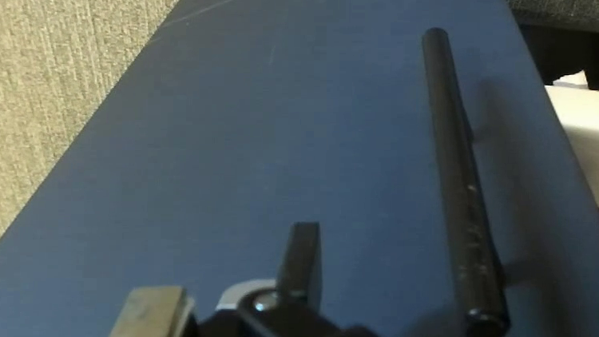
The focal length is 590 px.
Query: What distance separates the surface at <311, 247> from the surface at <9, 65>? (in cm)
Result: About 99.5 centimeters
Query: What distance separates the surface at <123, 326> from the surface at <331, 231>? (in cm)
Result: About 12.8 centimeters
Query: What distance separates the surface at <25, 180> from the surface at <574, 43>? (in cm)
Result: About 97.3 centimeters
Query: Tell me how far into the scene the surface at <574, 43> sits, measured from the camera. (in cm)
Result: About 68.2 centimeters
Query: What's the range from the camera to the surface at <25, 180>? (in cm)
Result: About 115.3 centimeters
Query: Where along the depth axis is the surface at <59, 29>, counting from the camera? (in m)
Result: About 0.955 meters
